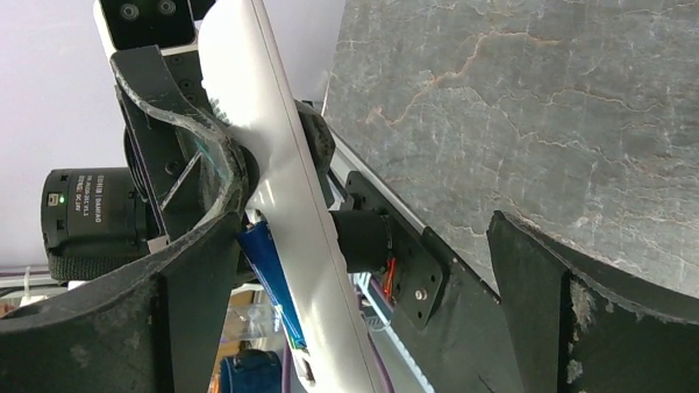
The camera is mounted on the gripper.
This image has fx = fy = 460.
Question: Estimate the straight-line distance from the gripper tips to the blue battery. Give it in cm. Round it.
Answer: 4cm.

